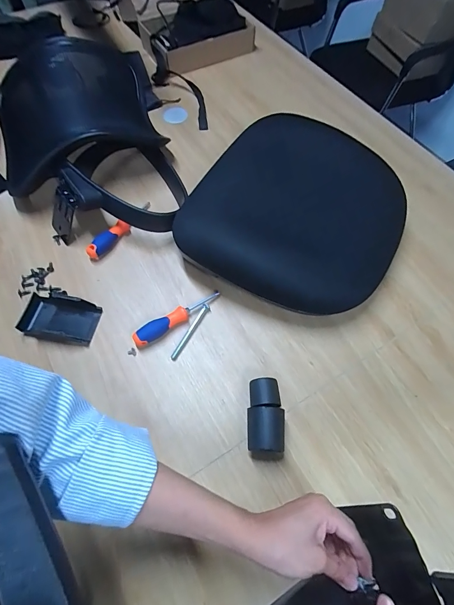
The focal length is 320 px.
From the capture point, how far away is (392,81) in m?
1.404

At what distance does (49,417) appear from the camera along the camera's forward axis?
0.302m

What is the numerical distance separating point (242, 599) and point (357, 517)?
213 mm

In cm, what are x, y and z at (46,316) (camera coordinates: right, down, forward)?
(-35.1, 2.8, 63.0)

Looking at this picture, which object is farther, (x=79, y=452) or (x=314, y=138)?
(x=314, y=138)

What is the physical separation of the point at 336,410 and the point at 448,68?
6.115 ft

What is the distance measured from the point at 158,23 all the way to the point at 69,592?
136.9 centimetres

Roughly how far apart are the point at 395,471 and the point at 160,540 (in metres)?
0.373

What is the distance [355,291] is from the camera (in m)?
0.611

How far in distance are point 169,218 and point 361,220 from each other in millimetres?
383

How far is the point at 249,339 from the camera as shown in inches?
24.17

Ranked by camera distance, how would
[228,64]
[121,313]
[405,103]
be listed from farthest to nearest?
[405,103] > [228,64] > [121,313]

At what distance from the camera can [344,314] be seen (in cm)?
62.8

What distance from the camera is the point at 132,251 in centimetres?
71.0

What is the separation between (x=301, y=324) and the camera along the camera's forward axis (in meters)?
0.619

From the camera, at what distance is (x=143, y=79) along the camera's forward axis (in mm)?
1009

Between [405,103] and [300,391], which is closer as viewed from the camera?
[300,391]

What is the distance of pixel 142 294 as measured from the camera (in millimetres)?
659

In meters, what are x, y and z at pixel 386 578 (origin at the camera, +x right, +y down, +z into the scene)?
(0.154, 0.267, 0.313)

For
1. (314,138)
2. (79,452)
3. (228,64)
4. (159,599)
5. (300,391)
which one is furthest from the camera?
(228,64)

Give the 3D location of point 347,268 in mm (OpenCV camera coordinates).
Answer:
(230, -66, 618)

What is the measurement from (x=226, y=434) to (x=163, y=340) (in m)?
0.203

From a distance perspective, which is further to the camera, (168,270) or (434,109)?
(434,109)
